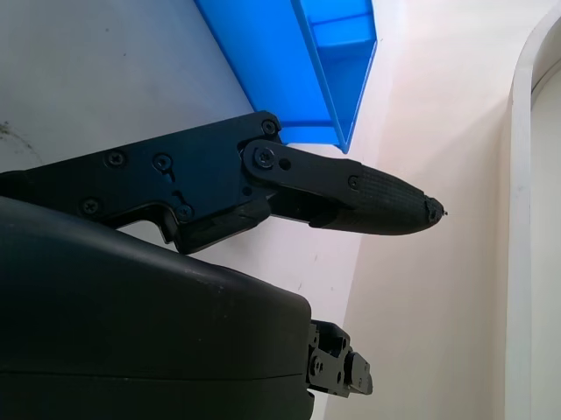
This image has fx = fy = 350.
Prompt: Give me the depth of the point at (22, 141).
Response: It's 13.9 cm away.

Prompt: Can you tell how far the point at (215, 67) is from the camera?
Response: Roughly 24.0 cm.

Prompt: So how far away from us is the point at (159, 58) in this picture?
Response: Its depth is about 19.7 cm.

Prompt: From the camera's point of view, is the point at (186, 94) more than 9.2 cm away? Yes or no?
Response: yes

